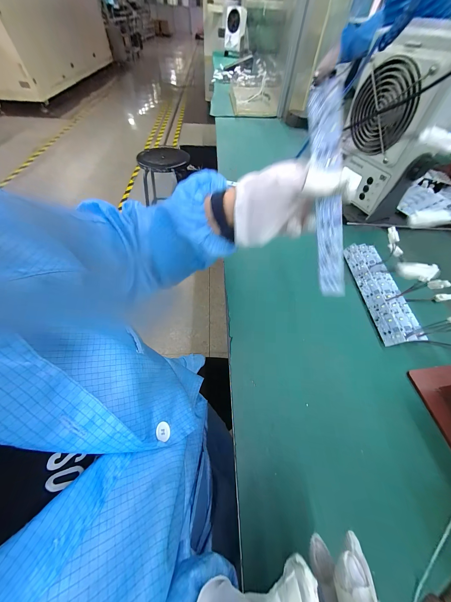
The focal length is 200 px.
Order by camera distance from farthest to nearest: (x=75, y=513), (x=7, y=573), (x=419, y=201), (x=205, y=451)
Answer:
(x=419, y=201) > (x=205, y=451) > (x=75, y=513) > (x=7, y=573)

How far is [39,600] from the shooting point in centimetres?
11.3

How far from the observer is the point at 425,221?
46.7 centimetres

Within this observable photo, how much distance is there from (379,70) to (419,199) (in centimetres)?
30.7

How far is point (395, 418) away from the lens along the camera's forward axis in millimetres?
229

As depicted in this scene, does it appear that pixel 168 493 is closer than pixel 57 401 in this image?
No

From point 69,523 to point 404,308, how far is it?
443 millimetres

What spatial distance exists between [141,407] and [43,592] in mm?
109

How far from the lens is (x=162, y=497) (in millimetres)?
169

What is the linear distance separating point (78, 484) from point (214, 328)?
989 millimetres

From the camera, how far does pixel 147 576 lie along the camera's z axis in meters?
0.129

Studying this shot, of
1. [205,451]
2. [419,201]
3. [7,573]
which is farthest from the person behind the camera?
[419,201]

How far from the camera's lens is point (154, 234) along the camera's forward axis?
27.1 cm

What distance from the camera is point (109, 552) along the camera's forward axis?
0.456 ft

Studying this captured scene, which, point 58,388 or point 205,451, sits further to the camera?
point 205,451

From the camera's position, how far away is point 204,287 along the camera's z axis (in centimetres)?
124.7

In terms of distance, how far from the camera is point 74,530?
13.2 cm

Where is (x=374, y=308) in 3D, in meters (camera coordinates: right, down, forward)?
(0.233, 0.011, 0.305)

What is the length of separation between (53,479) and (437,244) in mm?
765

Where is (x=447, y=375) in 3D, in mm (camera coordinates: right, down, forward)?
(287, 96, 254)

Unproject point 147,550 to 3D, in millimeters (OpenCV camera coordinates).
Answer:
(-55, 177, 140)

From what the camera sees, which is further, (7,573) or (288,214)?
(288,214)
